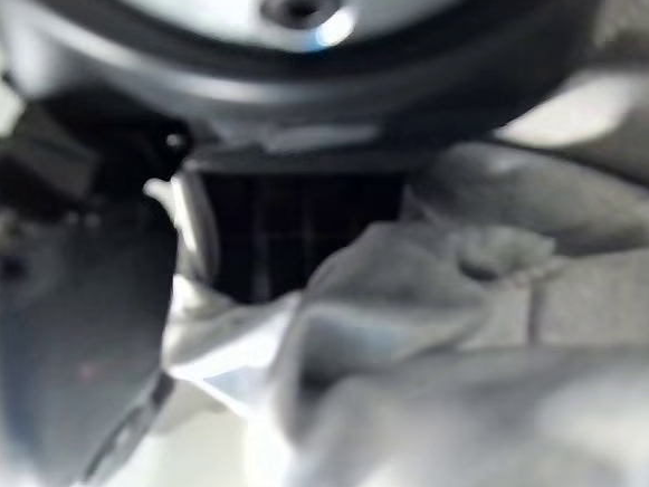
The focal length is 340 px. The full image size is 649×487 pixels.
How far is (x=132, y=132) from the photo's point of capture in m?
0.066

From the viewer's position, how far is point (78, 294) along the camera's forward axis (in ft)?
0.196

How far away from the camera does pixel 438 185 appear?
0.354ft

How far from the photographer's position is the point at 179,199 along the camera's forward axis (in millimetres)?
100

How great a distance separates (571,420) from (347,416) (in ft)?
0.151

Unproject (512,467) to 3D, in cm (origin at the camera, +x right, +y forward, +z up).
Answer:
(3.6, 6.5, -4.3)

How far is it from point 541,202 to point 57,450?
136 mm

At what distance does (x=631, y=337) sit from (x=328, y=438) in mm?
84

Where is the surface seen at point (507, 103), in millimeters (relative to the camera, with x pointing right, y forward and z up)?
(32, 60, 25)

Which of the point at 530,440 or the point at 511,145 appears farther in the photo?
the point at 511,145

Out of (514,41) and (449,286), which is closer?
(514,41)

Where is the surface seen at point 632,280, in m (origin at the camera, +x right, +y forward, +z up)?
(0.083, 0.092, -0.010)

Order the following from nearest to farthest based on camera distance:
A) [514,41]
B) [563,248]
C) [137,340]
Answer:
[514,41] → [137,340] → [563,248]

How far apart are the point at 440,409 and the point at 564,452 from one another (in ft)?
0.079

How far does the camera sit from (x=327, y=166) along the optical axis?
0.080m

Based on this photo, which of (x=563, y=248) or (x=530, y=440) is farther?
(x=563, y=248)

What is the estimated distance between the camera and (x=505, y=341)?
3.35 inches

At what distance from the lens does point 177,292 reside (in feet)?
0.334

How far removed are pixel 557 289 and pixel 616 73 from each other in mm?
70

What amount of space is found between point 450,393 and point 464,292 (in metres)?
0.027

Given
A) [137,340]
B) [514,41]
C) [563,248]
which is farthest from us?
[563,248]

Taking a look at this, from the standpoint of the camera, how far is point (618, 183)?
109 mm

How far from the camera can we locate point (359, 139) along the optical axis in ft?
0.219
